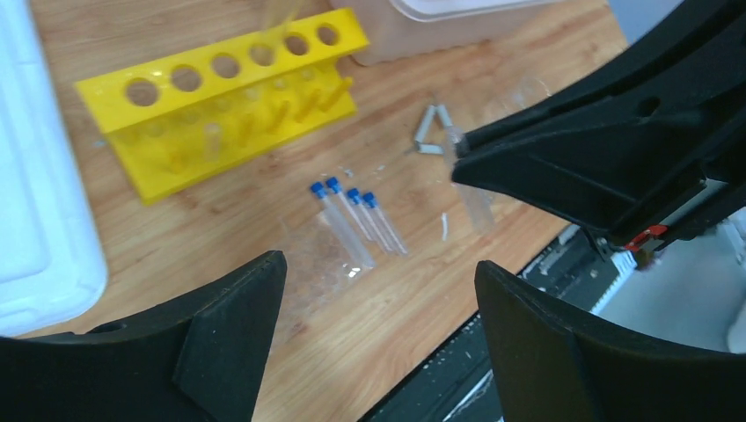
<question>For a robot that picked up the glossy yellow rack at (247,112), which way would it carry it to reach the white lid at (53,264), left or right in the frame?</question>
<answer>left</answer>
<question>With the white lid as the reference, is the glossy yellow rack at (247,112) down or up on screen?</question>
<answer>up</answer>
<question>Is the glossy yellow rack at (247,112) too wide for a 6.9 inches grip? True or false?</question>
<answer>False.</answer>
